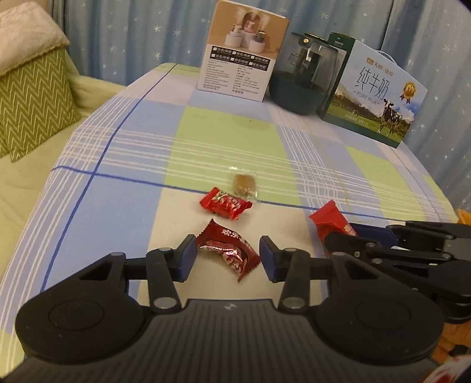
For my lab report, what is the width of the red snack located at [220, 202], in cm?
I'd put it at 2.0 cm.
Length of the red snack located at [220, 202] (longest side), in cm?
Probably 3.7 cm.
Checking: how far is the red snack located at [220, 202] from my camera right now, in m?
It's about 0.191 m away.
